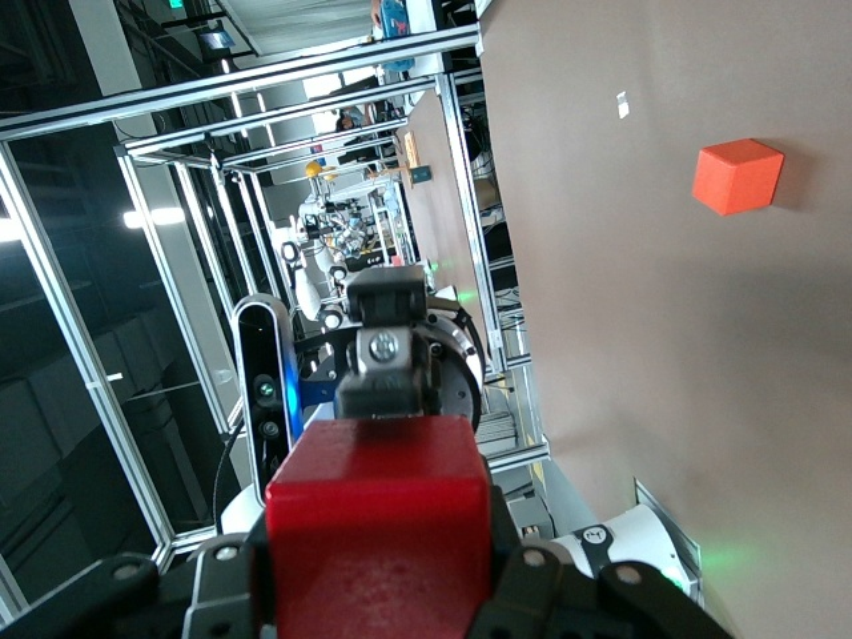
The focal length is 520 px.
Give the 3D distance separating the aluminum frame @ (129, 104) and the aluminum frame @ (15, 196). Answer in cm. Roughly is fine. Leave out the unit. 34
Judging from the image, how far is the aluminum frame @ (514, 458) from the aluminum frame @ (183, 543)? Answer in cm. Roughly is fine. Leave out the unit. 102
